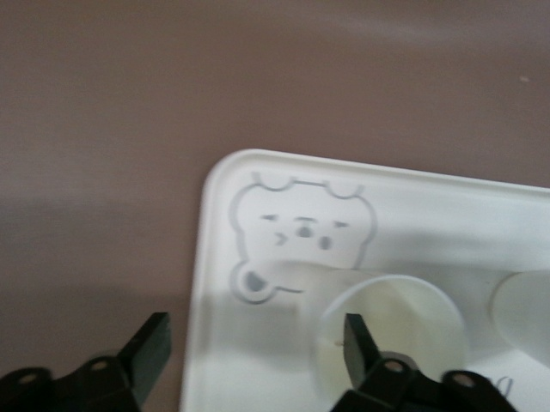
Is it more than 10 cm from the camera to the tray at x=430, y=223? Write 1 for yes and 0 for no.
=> 1
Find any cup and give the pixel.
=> x=391, y=330
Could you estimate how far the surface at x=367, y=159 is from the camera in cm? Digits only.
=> 24.1
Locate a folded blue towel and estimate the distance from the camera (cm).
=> Not in this picture.
